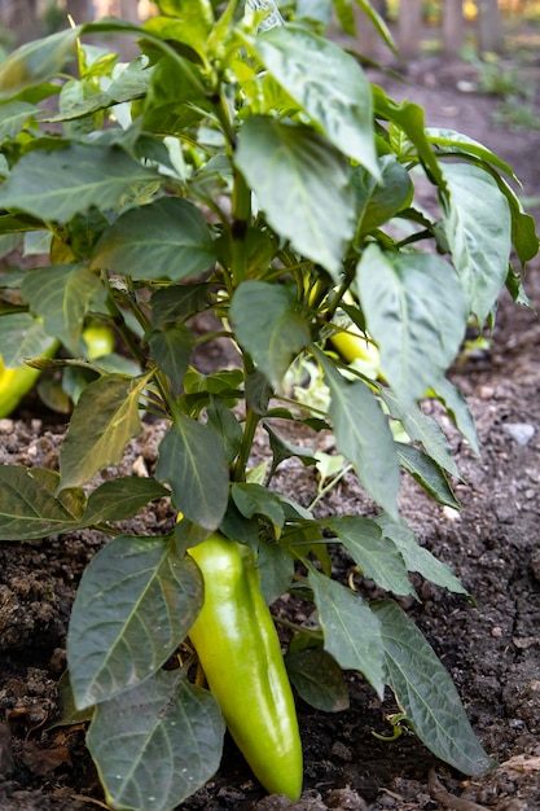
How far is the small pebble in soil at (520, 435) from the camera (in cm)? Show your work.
Edges: (503, 429), (535, 429)
Real span ≈ 2.3 cm
Span in the image = 535 - 503 = 32 px
Focal length ≈ 1570 px
Distance = focal length * real span / span in the image = 1570 * 2.3 / 32 = 112.8 cm
